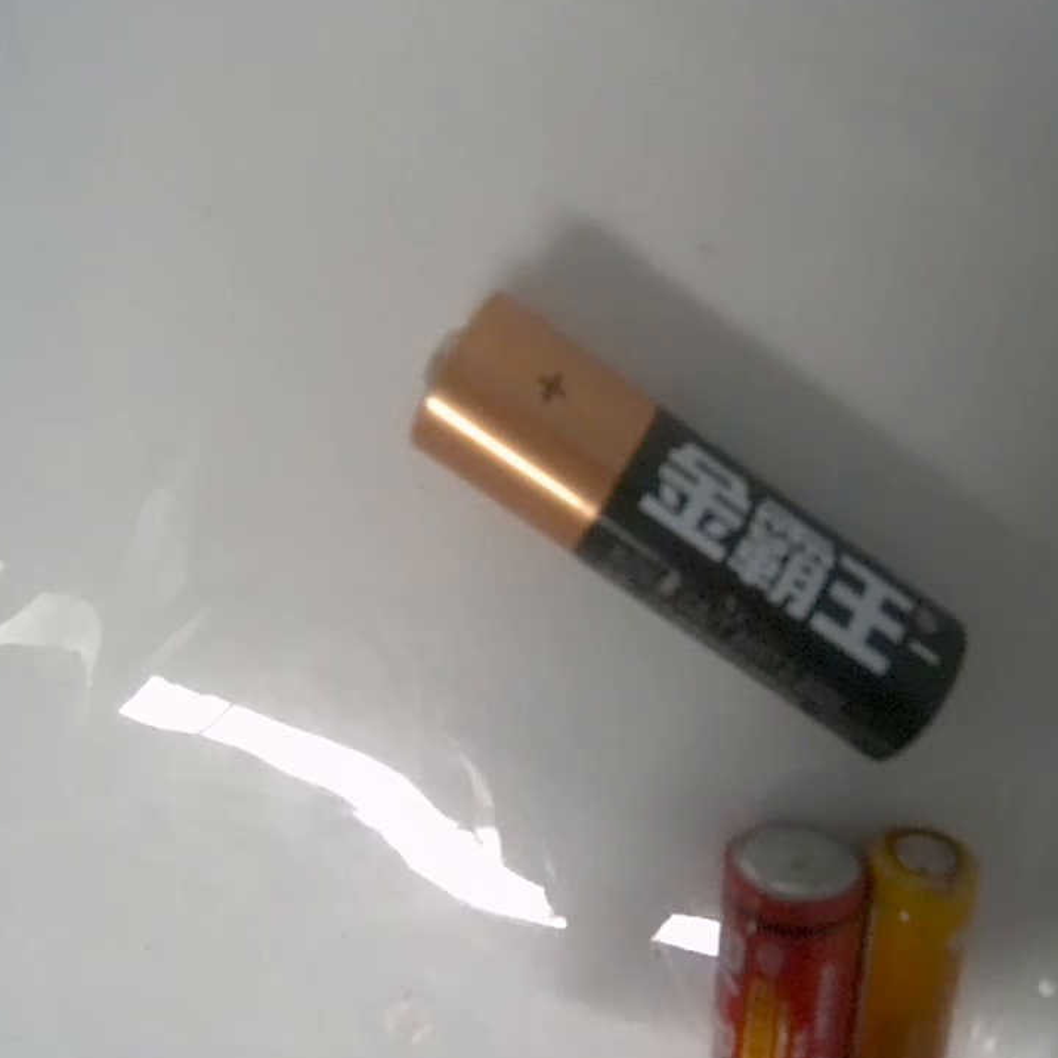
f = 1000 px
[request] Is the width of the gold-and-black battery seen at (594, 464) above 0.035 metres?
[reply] No.
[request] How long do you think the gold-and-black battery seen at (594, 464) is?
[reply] 0.050 metres.
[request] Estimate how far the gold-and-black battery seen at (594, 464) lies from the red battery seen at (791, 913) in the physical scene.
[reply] 0.045 metres.
